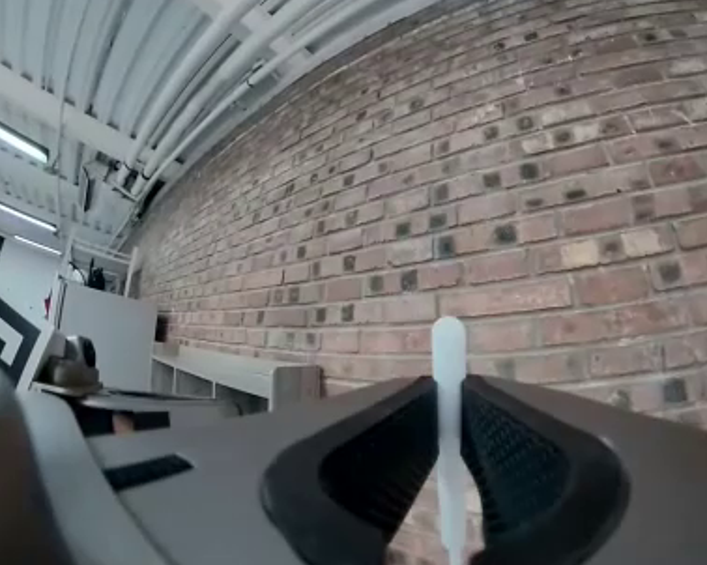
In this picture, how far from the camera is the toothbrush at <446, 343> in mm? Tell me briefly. I'd say 106 mm.
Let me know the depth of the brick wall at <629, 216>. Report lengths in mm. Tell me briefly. Roughly 302 mm from the viewpoint.
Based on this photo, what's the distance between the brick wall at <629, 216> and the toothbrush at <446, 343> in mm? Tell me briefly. Close to 458 mm.
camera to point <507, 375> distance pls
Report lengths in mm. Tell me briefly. The depth is 408 mm.
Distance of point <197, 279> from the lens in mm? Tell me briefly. Point <197, 279> sits about 1352 mm away.
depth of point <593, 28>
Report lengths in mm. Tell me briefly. Approximately 349 mm.
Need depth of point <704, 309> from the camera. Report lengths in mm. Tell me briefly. Estimated at 209 mm.
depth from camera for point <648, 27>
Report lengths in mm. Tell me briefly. 253 mm, roughly.
